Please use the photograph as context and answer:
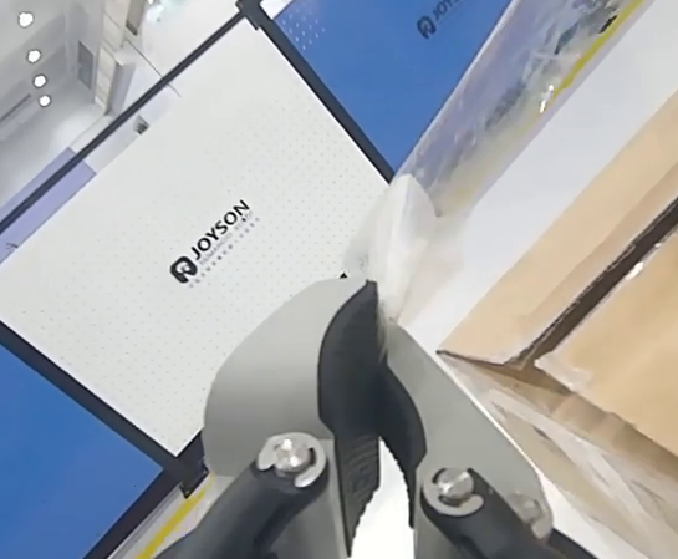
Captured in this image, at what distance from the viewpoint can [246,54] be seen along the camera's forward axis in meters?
2.30

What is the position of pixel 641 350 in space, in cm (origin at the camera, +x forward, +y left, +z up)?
(20.8, -10.9, -2.5)

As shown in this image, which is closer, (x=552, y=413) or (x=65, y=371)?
(x=552, y=413)

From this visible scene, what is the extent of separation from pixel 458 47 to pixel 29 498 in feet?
8.10

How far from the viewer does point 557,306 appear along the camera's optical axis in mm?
250

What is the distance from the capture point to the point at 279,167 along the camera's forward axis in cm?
236.2

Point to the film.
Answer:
[414, 218]

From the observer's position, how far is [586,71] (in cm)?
262.2

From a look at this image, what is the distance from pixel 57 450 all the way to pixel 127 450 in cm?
23.7

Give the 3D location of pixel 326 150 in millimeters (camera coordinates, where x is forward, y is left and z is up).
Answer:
(2433, 44, 516)

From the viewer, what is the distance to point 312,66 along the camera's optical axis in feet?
7.86

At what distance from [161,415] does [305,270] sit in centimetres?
78.9

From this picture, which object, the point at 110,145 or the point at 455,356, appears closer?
the point at 455,356

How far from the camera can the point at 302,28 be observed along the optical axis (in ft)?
7.79

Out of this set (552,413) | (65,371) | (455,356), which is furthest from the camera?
(65,371)

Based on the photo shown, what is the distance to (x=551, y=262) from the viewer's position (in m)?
0.31

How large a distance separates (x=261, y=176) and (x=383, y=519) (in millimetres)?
1950

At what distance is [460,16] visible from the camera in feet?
8.61
